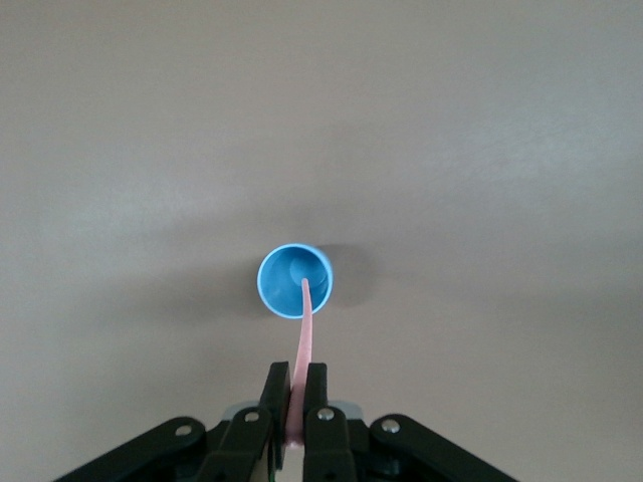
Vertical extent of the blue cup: 9.5cm
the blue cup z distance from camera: 44.1cm
